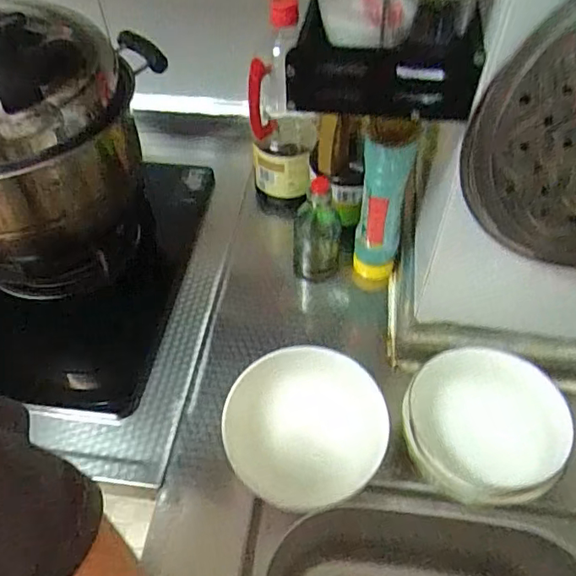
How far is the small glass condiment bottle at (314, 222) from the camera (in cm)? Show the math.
Edges: (319, 175), (316, 282)
Real size ≈ 13.6 cm
Size in pixels = √((319 - 316)² + (282 - 175)²) = 107 px
Focal length ≈ 530 px
Depth = focal length · real size / size in pixels = 530 · 13.6 / 107 = 67.4 cm
